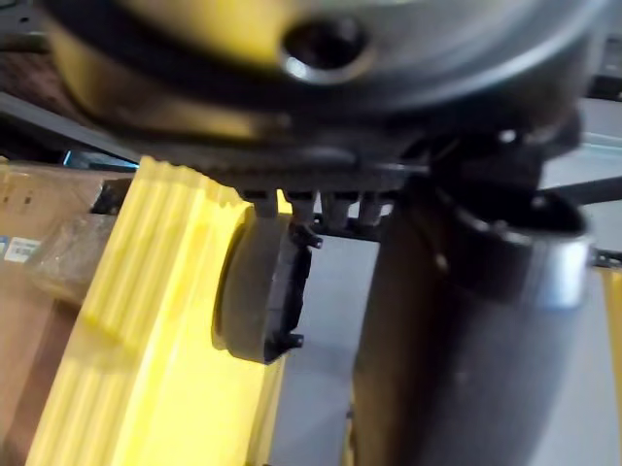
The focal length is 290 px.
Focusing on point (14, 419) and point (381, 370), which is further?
point (14, 419)

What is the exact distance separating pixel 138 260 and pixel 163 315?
0.031 m

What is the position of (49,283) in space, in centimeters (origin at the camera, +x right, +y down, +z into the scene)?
(-28.7, 3.6, 30.1)

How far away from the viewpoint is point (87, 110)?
47 mm

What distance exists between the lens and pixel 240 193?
88 mm

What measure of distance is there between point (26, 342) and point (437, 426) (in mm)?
460

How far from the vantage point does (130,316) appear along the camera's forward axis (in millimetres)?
142

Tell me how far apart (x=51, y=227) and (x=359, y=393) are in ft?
1.458

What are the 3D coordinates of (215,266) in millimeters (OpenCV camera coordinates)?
(-73, 11, 195)

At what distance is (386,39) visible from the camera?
39mm

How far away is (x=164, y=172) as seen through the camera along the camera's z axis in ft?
0.525

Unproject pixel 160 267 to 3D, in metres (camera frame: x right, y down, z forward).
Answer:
(-0.083, 0.009, 0.149)

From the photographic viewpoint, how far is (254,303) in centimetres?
20.2

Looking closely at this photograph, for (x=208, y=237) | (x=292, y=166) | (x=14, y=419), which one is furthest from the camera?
(x=14, y=419)

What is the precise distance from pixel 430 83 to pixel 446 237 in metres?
0.023

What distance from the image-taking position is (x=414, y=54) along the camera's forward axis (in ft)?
0.131

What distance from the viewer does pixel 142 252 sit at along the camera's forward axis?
0.490ft

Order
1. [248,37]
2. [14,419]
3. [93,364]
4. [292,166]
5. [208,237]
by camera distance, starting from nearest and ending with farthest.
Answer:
[248,37] < [292,166] < [93,364] < [208,237] < [14,419]

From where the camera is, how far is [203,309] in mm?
188

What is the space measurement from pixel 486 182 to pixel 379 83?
1.10 inches

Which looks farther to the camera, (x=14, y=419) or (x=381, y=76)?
(x=14, y=419)

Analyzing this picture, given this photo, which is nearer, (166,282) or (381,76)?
(381,76)
